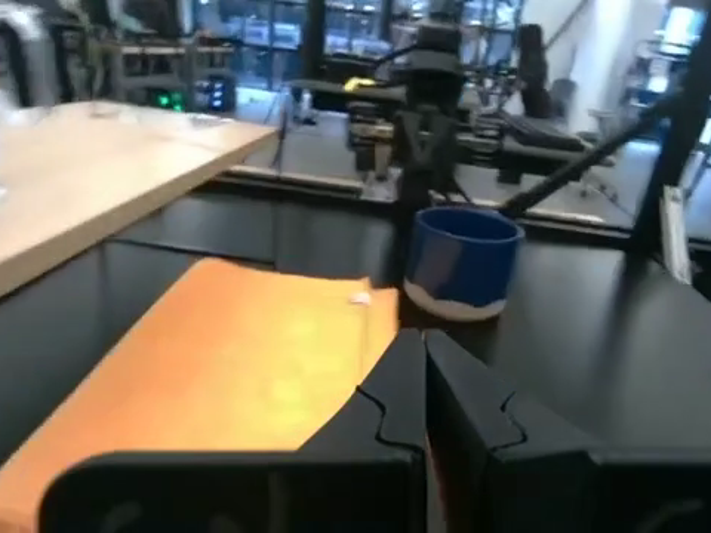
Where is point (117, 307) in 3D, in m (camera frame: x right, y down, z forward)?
(-0.205, 0.035, 0.423)

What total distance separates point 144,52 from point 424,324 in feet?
17.504

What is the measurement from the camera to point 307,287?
1.560 feet

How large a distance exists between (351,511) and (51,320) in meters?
0.434

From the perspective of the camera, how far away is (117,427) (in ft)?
0.931

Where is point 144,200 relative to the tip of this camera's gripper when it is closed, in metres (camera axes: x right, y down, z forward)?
(-0.124, -0.054, 0.144)

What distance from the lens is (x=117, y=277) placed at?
47.1cm

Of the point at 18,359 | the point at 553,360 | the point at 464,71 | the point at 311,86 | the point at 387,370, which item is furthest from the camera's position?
the point at 311,86

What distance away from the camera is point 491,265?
0.435m

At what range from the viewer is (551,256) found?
642mm

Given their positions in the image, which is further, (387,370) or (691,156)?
(691,156)

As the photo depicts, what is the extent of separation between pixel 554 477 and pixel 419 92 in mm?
552

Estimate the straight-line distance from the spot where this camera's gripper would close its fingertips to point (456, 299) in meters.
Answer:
0.348

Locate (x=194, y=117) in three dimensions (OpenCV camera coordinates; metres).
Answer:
(-0.157, -0.145, 0.476)

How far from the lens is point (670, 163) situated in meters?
0.676

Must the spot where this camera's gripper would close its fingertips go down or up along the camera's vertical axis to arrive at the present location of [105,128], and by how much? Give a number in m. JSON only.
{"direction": "up", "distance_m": 0.130}

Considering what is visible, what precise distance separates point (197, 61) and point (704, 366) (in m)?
5.452

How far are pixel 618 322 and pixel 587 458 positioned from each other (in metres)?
0.520

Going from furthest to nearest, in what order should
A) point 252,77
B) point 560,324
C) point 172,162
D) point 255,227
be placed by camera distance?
point 252,77
point 255,227
point 560,324
point 172,162

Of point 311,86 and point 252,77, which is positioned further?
point 252,77

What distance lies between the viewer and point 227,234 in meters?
0.595

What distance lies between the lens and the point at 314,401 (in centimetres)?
32.1

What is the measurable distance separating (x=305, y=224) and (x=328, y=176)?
0.719 feet

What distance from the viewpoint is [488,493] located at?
61 millimetres

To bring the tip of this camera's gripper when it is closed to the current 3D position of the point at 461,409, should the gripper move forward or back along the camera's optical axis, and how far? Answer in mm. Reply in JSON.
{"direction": "back", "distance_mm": 39}

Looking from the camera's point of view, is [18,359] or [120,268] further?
[120,268]

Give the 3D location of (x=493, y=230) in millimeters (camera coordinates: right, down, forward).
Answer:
(146, -38, 497)
